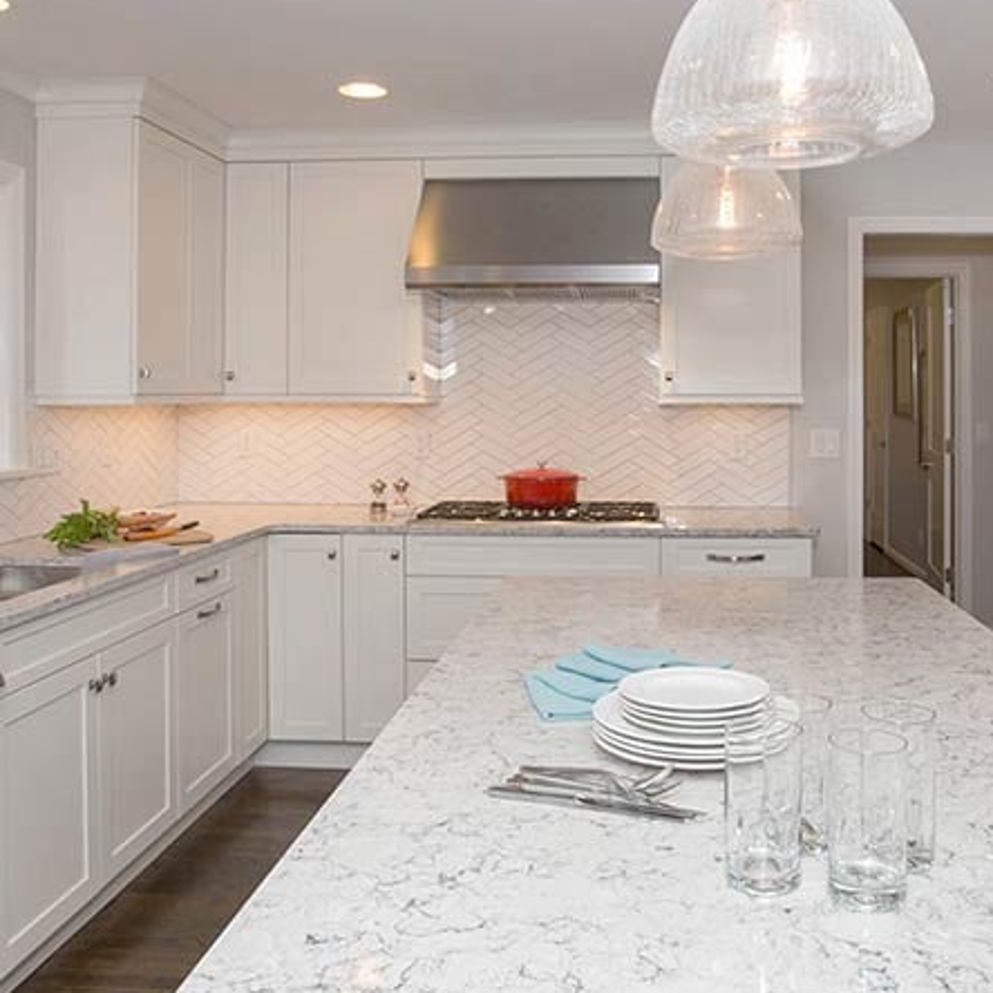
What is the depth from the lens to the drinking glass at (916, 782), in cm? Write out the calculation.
Edges: (882, 702), (928, 867)
Physical span across the view ≈ 17.3 cm
Span in the image = √((928 - 882)² + (867 - 702)²) = 171 px
Focal length ≈ 1050 px
Distance from the camera = focal length × physical span / span in the image = 1050 × 17.3 / 171 = 106.2 cm
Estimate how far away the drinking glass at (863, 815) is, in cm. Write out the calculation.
Edges: (868, 722), (868, 907)
Physical span across the view ≈ 18.1 cm
Span in the image = 907 - 722 = 185 px
Distance from the camera = focal length × physical span / span in the image = 1050 × 18.1 / 185 = 102.7 cm
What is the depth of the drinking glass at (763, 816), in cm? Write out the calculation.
Edges: (761, 715), (765, 895)
Physical span across the view ≈ 17.9 cm
Span in the image = √((765 - 761)² + (895 - 715)²) = 180 px
Distance from the camera = focal length × physical span / span in the image = 1050 × 17.9 / 180 = 104.4 cm
